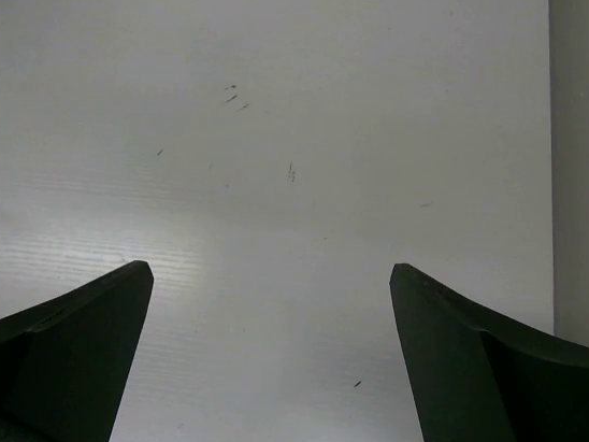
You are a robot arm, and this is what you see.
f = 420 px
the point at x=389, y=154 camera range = 14.6 in
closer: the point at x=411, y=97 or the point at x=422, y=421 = the point at x=422, y=421
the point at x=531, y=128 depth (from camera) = 14.9 in
